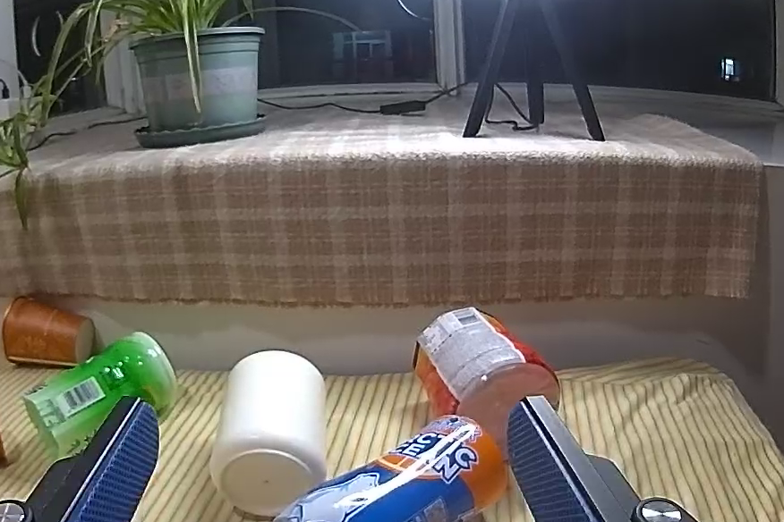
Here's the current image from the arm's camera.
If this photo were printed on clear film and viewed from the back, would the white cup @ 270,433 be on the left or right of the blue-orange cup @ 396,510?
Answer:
right
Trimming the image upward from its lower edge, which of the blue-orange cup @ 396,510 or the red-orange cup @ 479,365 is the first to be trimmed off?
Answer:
the blue-orange cup
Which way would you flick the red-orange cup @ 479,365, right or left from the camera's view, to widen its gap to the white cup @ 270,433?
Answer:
right
